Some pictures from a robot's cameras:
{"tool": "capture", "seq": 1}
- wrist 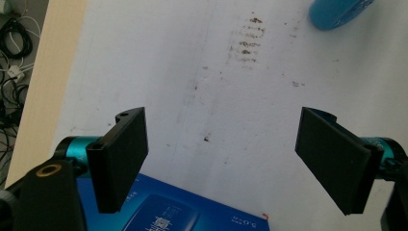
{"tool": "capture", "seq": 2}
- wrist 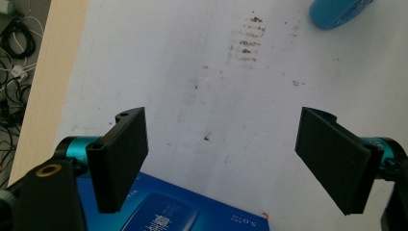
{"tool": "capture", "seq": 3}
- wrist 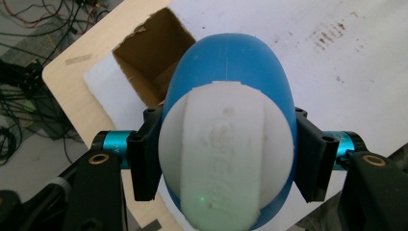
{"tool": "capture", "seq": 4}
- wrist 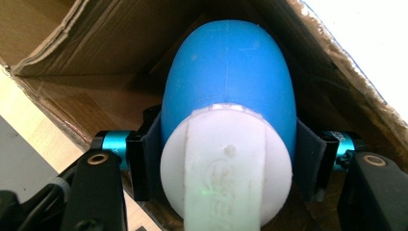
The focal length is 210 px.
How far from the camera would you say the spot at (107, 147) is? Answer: 7.6 cm
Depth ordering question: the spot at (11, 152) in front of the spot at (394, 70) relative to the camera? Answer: nope
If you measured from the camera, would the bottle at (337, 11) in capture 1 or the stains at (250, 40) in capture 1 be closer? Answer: the bottle
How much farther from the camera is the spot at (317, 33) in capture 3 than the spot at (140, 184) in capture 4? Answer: 32.2 cm
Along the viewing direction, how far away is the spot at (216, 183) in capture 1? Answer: 29.7 cm
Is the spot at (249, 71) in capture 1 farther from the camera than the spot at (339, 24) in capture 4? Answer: yep
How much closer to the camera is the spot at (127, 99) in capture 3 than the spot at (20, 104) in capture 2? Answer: 74.3 cm
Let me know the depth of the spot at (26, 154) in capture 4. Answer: 107.5 cm
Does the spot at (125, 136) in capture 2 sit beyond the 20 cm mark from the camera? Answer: nope
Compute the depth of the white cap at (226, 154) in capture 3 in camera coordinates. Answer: 5.8 cm
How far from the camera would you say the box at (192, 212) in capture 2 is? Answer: 25.0 cm
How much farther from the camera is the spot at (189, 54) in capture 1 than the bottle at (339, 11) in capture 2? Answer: 7.7 cm
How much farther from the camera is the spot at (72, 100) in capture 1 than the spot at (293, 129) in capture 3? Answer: 24.9 cm
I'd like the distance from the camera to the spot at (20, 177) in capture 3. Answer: 120.6 cm
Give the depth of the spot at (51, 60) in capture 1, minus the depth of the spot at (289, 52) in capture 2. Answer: 8.3 cm
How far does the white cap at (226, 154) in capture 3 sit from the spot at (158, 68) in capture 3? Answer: 37.2 cm
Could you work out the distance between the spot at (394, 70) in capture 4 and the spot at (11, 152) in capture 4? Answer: 150.4 cm
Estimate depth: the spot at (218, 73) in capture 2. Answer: 29.8 cm
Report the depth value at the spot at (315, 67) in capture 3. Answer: 39.7 cm
